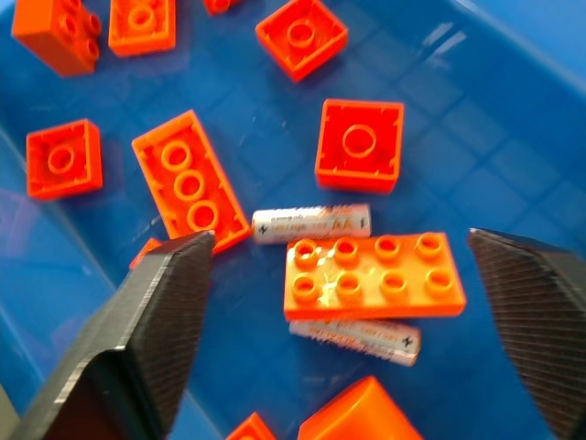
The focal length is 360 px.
1. What size is the orange brick along its longest edge?
Options: 2 inches | 8 inches | 4 inches | 14 inches
2 inches
2. the orange brick, width
Options: 1 inch | 6 inches | 2 inches | 4 inches
1 inch
3. Depth estimate for the orange brick, please.
Options: 5 inches | 9 inches | 3 inches | 1 inch
5 inches
